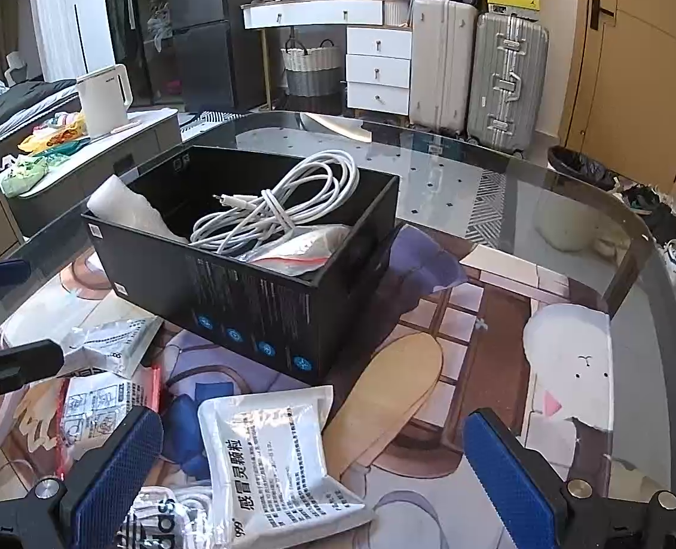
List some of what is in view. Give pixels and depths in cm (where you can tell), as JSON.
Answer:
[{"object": "white cable coil", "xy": [278, 206]}, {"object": "round glass table", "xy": [643, 278]}, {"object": "black box", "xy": [260, 308], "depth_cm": 17.1}]

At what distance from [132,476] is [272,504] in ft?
0.25

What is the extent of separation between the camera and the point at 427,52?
152.5 centimetres

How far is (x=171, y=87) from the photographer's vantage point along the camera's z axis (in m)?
2.32

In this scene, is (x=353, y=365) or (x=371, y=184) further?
(x=371, y=184)

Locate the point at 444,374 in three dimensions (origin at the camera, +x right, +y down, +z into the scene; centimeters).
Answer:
(6.3, 5.7, 20.1)

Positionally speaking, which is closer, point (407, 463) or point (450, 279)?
point (407, 463)

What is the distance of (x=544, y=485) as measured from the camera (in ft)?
0.21

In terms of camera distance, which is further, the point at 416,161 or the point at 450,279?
the point at 416,161

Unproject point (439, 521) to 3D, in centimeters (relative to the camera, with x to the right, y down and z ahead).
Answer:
(4.9, 11.2, 13.7)

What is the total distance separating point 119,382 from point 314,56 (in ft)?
6.79

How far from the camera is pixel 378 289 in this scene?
0.26m

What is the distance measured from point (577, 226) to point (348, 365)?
1.132 feet

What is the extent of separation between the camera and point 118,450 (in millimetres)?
72

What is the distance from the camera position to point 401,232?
12.22 inches

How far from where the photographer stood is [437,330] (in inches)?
8.94

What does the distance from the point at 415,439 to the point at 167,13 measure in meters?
2.90

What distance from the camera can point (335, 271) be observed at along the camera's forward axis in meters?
0.16
